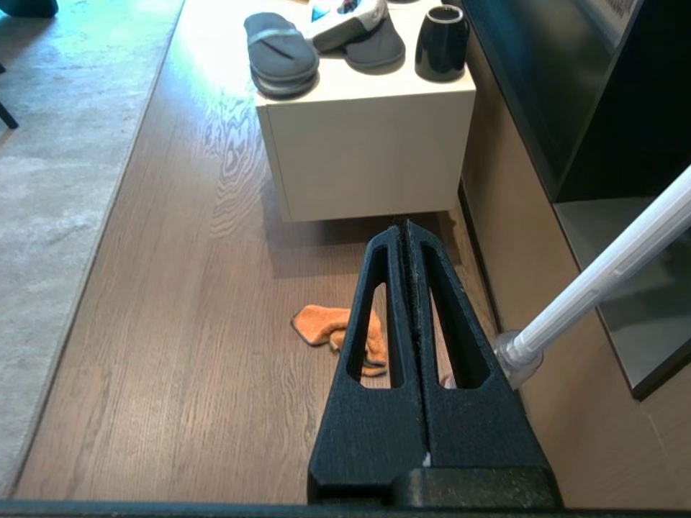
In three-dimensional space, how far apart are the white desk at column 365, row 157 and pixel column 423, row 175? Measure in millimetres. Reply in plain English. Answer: The white desk at column 365, row 157 and pixel column 423, row 175 are 129mm apart.
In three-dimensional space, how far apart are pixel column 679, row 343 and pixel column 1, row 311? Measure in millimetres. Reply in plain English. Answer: Pixel column 679, row 343 and pixel column 1, row 311 are 1251mm apart.
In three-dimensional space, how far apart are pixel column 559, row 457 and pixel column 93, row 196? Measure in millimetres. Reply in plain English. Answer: Pixel column 559, row 457 and pixel column 93, row 196 are 1229mm apart.
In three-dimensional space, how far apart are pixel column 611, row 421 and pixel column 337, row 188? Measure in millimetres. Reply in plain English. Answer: Pixel column 611, row 421 and pixel column 337, row 188 are 623mm apart.
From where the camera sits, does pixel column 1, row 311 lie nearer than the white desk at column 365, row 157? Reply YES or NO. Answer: NO
